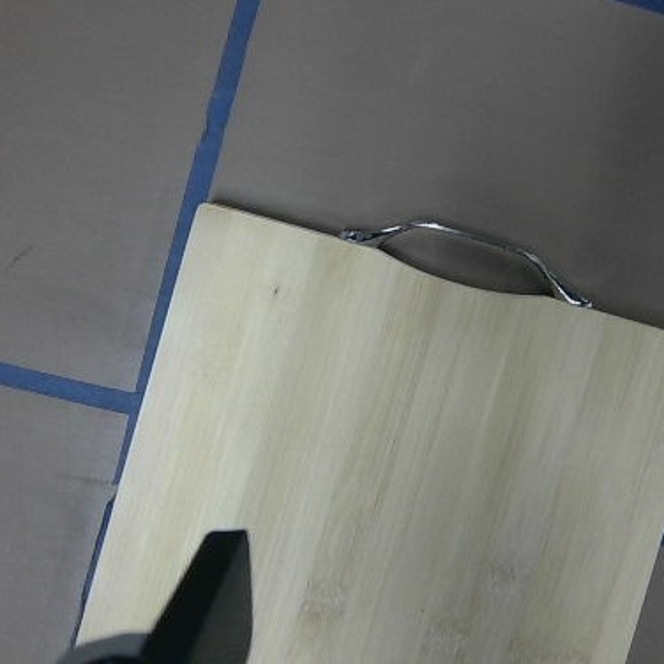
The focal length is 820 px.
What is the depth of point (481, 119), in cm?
37.7
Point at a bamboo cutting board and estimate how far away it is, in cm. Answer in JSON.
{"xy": [444, 458], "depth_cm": 36.9}
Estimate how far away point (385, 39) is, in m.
0.374
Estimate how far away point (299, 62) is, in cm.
37.3
